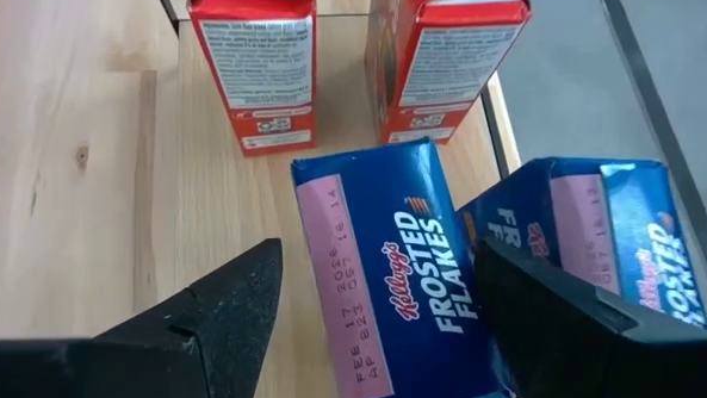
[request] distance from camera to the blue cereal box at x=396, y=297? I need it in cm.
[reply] The blue cereal box at x=396, y=297 sits about 9.3 cm away.
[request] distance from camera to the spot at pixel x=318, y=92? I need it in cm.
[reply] The spot at pixel x=318, y=92 sits about 24.7 cm away.
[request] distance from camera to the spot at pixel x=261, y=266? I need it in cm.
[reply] The spot at pixel x=261, y=266 sits about 8.6 cm away.
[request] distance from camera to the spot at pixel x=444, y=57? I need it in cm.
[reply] The spot at pixel x=444, y=57 sits about 14.6 cm away.
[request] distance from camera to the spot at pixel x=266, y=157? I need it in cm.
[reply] The spot at pixel x=266, y=157 sits about 23.1 cm away.
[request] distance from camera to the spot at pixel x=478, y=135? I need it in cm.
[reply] The spot at pixel x=478, y=135 sits about 24.9 cm away.
